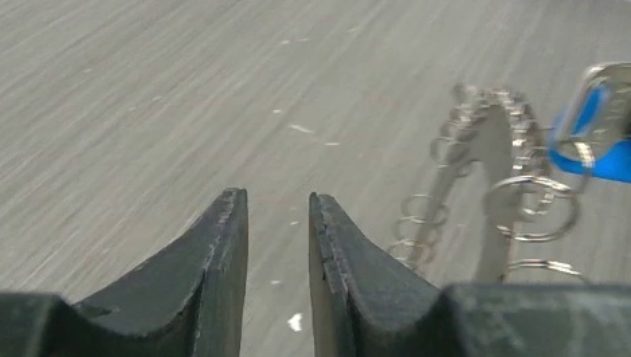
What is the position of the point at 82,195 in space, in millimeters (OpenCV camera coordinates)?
(-150, 11, 367)

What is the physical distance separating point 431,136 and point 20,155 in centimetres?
29.3

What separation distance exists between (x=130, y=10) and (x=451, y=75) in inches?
11.29

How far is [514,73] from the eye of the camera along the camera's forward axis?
0.51 metres

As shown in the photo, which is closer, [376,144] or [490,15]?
[376,144]

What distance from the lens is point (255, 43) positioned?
0.49 m

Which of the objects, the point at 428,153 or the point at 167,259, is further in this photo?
the point at 428,153

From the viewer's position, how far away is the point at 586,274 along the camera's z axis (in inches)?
14.98

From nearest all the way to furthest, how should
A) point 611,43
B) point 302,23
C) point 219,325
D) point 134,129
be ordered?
point 219,325 < point 134,129 < point 302,23 < point 611,43

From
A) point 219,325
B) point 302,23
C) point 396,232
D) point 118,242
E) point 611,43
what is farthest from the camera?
point 611,43

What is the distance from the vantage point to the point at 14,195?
0.36 meters

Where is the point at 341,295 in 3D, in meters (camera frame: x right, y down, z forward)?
(0.003, 0.016, 0.082)

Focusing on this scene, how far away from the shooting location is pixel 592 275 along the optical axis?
1.247ft

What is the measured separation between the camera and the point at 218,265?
94mm

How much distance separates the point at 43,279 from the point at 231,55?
235 millimetres

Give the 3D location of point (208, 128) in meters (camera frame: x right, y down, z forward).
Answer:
(-0.078, -0.037, 0.418)

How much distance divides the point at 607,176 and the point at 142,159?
1.017 ft

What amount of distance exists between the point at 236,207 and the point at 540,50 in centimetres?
48.0

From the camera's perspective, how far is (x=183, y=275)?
0.09 m

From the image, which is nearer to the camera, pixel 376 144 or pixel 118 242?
pixel 118 242

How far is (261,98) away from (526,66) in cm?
24.4

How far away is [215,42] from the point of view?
1.586 feet

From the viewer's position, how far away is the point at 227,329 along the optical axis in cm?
9.6
